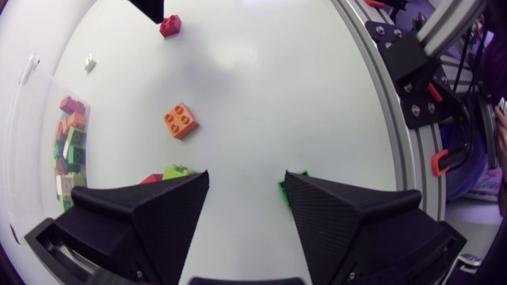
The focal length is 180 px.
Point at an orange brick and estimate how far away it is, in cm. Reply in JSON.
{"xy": [181, 119], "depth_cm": 20.0}
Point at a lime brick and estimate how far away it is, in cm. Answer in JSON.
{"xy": [176, 171], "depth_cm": 17.7}
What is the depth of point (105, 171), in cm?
22.2
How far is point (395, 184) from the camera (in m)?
0.165
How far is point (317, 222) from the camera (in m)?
0.064
